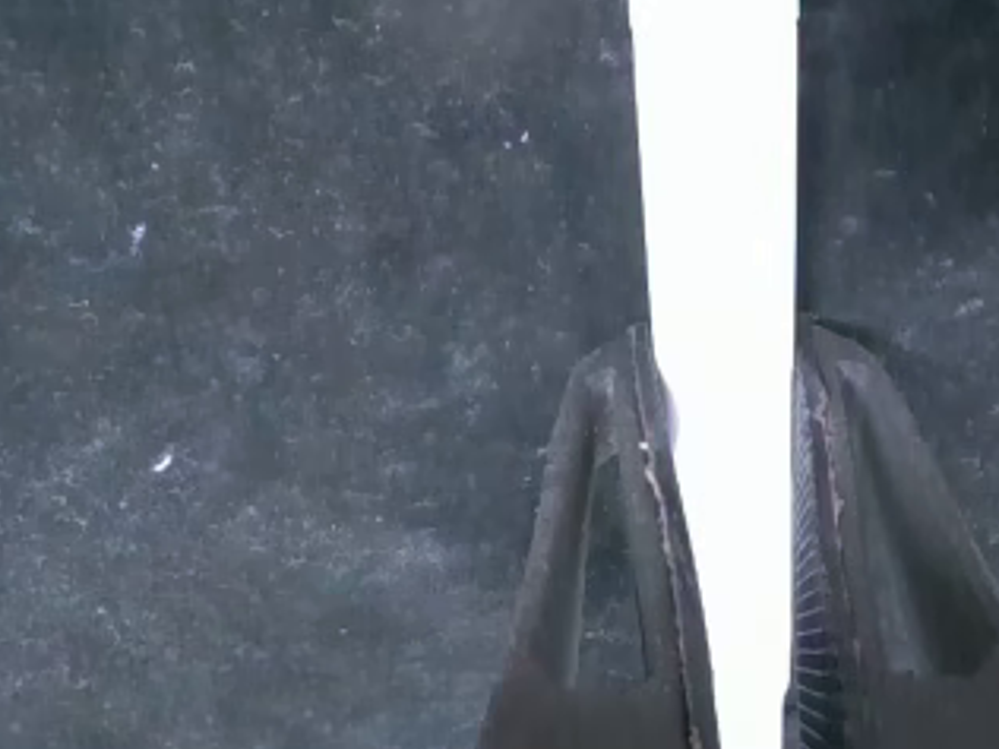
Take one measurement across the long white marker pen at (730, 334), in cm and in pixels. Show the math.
Real size ≈ 1.5 cm
Edge pixels: (652, 334), (791, 334)
Apparent size = 791 - 652 = 139 px
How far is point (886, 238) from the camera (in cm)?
11.8
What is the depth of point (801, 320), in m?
0.119
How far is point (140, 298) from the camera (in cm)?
11.6
